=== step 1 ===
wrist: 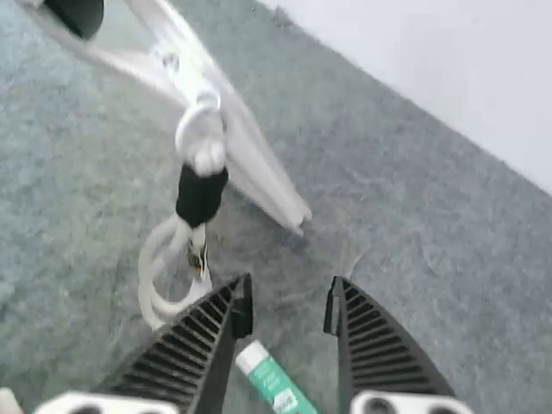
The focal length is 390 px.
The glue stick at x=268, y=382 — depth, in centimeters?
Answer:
24.4
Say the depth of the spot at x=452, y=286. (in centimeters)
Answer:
30.5
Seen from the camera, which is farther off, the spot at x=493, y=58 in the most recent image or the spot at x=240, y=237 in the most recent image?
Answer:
spot at x=493, y=58 in the most recent image
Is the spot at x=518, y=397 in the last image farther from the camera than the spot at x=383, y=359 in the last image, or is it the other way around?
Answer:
spot at x=518, y=397 in the last image
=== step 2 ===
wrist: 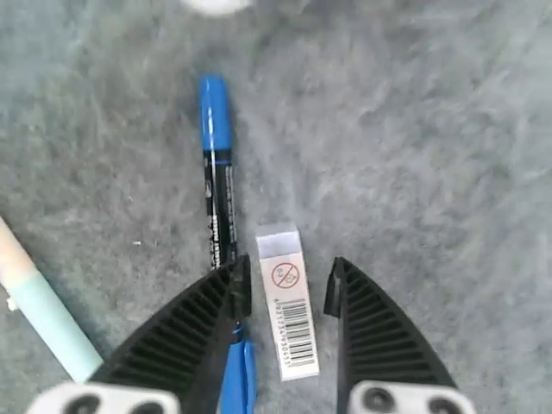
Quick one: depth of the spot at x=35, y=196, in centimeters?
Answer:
14.7
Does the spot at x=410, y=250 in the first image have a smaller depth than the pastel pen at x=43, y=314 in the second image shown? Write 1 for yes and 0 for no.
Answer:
0
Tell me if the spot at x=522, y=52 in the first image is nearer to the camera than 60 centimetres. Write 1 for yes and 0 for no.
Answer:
1
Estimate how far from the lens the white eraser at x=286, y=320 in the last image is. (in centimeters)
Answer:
15.5
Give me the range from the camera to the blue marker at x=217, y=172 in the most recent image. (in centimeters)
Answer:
14.1
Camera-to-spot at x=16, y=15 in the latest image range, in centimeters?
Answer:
13.4
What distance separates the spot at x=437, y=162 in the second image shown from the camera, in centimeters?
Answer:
15.6
